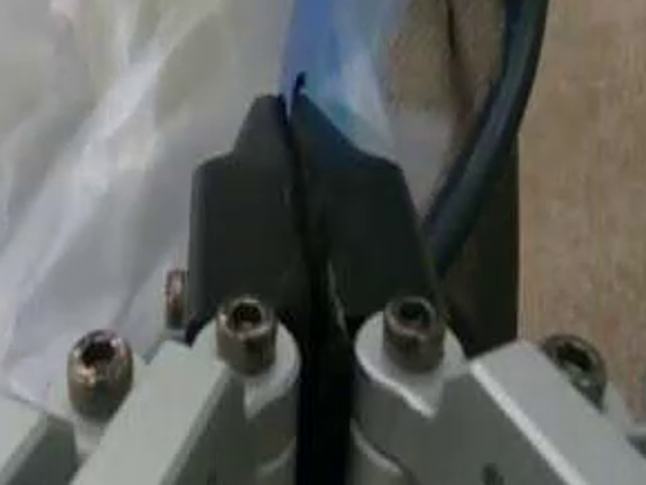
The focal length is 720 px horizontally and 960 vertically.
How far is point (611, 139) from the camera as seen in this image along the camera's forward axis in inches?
22.59

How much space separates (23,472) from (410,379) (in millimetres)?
43

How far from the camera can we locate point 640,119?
1.865 ft

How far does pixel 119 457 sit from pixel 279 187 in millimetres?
53

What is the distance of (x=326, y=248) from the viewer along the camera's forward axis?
0.105 meters

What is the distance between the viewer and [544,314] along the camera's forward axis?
0.521m

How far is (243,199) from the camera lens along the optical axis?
11.2 centimetres

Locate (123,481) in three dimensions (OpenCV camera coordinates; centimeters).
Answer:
(-1.8, 1.6, 6.7)

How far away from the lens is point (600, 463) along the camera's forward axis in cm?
7.1

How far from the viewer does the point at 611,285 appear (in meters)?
0.505

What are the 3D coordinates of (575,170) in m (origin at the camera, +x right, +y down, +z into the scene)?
(0.187, -0.043, 0.575)

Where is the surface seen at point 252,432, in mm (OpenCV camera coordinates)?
(-8, 16, 85)

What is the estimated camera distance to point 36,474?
0.239 feet

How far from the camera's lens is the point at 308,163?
0.398ft
